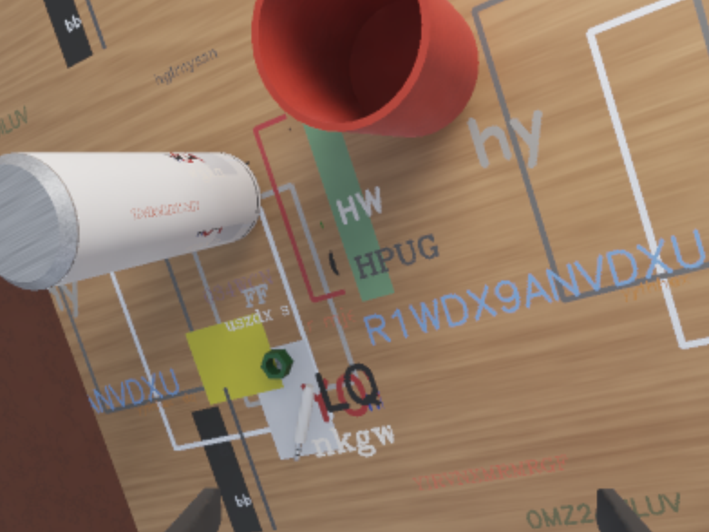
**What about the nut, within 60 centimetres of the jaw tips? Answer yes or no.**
yes

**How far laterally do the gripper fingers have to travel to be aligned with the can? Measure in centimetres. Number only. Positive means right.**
-11.9

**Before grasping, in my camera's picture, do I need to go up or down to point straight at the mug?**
up

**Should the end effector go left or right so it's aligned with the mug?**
left

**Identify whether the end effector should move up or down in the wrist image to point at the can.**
up

